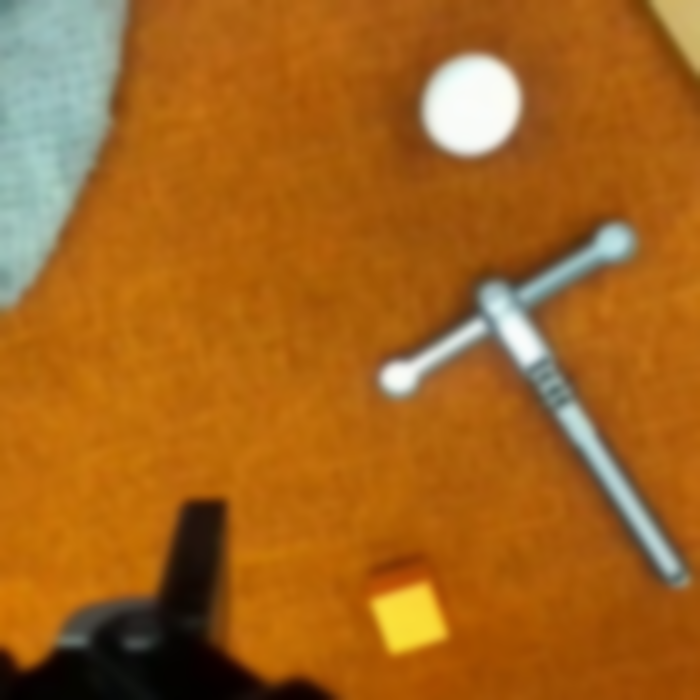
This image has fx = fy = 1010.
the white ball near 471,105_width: 1.4 inches
